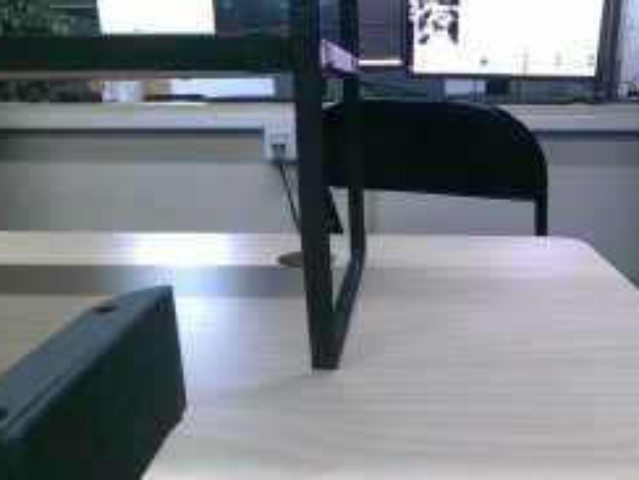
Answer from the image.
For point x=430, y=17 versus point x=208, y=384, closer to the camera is point x=208, y=384.
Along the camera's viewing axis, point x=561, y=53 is 1.70 meters out.
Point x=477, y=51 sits 1.77 meters from the camera.
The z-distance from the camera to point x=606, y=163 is 1.41 meters.
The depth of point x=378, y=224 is 1.55 meters.
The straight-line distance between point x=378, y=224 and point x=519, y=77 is 0.69 meters.
